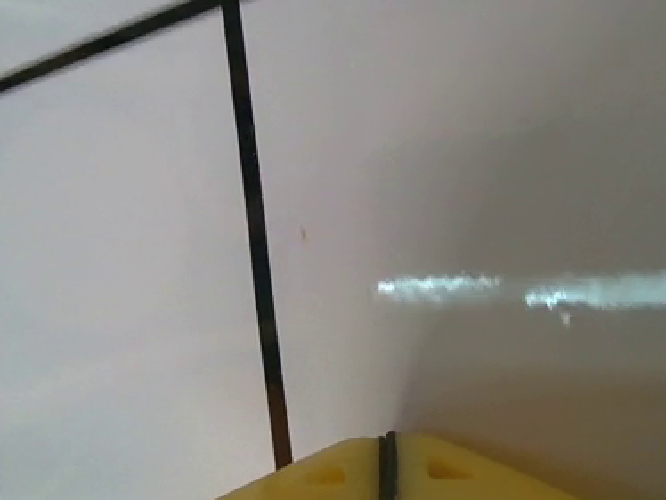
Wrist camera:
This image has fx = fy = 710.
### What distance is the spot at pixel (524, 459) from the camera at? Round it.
About 9 centimeters from the camera.

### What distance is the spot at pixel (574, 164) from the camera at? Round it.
About 8 centimeters from the camera.

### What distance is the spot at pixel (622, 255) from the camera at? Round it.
About 8 centimeters from the camera.

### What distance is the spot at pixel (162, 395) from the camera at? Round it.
About 13 centimeters from the camera.

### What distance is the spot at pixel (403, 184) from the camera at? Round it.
About 9 centimeters from the camera.

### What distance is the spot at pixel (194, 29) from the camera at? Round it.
About 11 centimeters from the camera.

